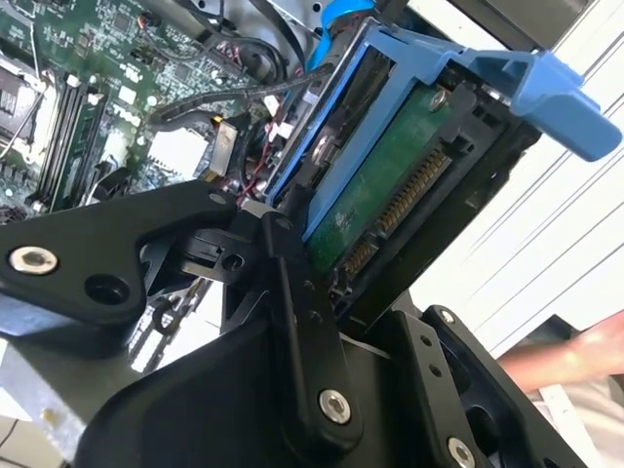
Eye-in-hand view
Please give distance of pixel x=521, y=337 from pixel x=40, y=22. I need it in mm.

Around 589 millimeters

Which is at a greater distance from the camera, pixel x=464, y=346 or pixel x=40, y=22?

Pixel x=40, y=22

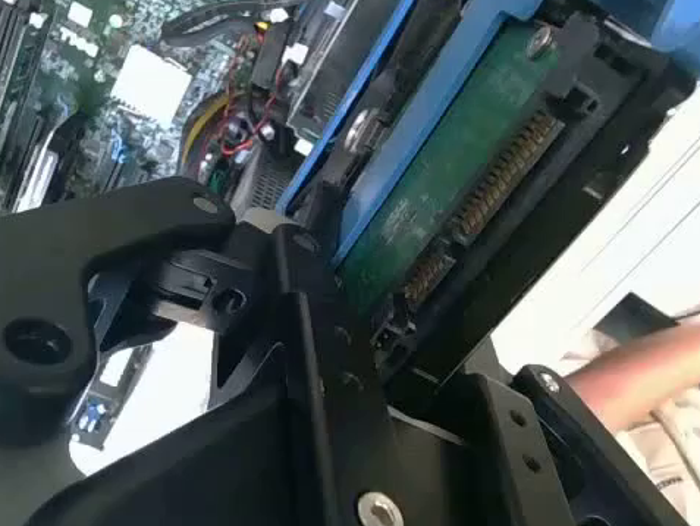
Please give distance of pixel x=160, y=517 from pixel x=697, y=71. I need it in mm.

Around 91 millimeters

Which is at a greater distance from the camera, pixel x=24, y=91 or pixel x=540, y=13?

Pixel x=24, y=91

